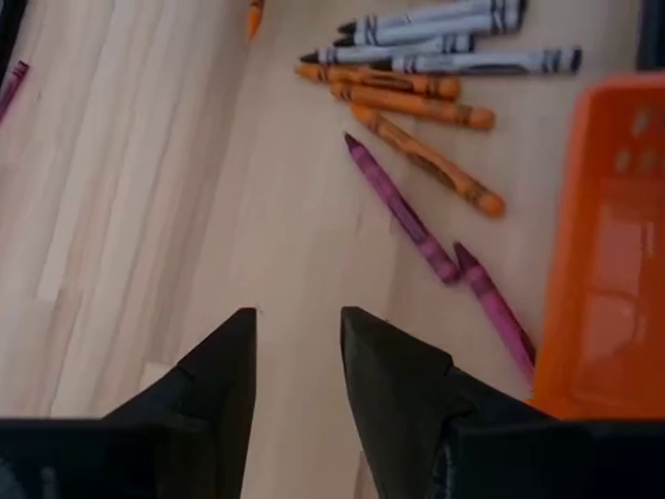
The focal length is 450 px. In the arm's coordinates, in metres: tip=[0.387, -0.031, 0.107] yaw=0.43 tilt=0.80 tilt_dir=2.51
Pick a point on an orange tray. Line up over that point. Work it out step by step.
Orange tray: at (621, 359)
Spot straight below the gripper: (399, 366)
Error right in the picture: about 0.081 m
Error up in the picture: about -0.002 m
Picture right, in the arm's axes = (cos(yaw), sin(yaw)) = (cos(0.43), sin(0.43)) = (0.909, 0.417)
Picture up, in the arm's axes = (-sin(yaw), cos(yaw)) = (-0.417, 0.909)
Move = error right * picture right + error up * picture up = 0.081 * (0.909, 0.417) + (-0.002) * (-0.417, 0.909) = (0.074, 0.032) m
Target = tip + move = (0.387, -0.031) + (0.074, 0.032) = (0.461, 0.001) m
Length of the move = sqrt(0.074^2 + 0.032^2) = 0.081 m
Lined up before moving (within 0.02 m)? 0.081 >= 0.02, so no
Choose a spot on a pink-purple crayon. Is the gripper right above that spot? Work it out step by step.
Pink-purple crayon: at (431, 248)
Spot straight below the gripper: (399, 366)
Error right in the picture: about 0.020 m
Error up in the picture: about 0.049 m
Picture right, in the arm's axes = (cos(yaw), sin(yaw)) = (cos(0.43), sin(0.43)) = (0.909, 0.417)
Picture up, in the arm's axes = (-sin(yaw), cos(yaw)) = (-0.417, 0.909)
Move = error right * picture right + error up * picture up = 0.020 * (0.909, 0.417) + 0.049 * (-0.417, 0.909) = (-0.002, 0.053) m
Target = tip + move = (0.387, -0.031) + (-0.002, 0.053) = (0.385, 0.022) m
Length of the move = sqrt((-0.002)^2 + 0.053^2) = 0.053 m
Lined up (within 0.02 m)? 0.053 >= 0.02, so no
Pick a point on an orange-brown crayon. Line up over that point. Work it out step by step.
Orange-brown crayon: at (437, 88)
Spot straight below the gripper: (399, 366)
Error right in the picture: about 0.033 m
Error up in the picture: about 0.128 m
Picture right, in the arm's axes = (cos(yaw), sin(yaw)) = (cos(0.43), sin(0.43)) = (0.909, 0.417)
Picture up, in the arm's axes = (-sin(yaw), cos(yaw)) = (-0.417, 0.909)
Move = error right * picture right + error up * picture up = 0.033 * (0.909, 0.417) + 0.128 * (-0.417, 0.909) = (-0.023, 0.130) m
Target = tip + move = (0.387, -0.031) + (-0.023, 0.130) = (0.364, 0.099) m
Length of the move = sqrt((-0.023)^2 + 0.130^2) = 0.132 m
Lined up before moving (within 0.02 m)? 0.132 >= 0.02, so no
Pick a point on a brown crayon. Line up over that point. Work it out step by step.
Brown crayon: at (452, 178)
Spot straight below the gripper: (399, 366)
Error right in the picture: about 0.034 m
Error up in the picture: about 0.080 m
Picture right, in the arm's axes = (cos(yaw), sin(yaw)) = (cos(0.43), sin(0.43)) = (0.909, 0.417)
Picture up, in the arm's axes = (-sin(yaw), cos(yaw)) = (-0.417, 0.909)
Move = error right * picture right + error up * picture up = 0.034 * (0.909, 0.417) + 0.080 * (-0.417, 0.909) = (-0.002, 0.087) m
Target = tip + move = (0.387, -0.031) + (-0.002, 0.087) = (0.385, 0.056) m
Length of the move = sqrt((-0.002)^2 + 0.087^2) = 0.087 m
Lined up before moving (within 0.02 m)? 0.087 >= 0.02, so no
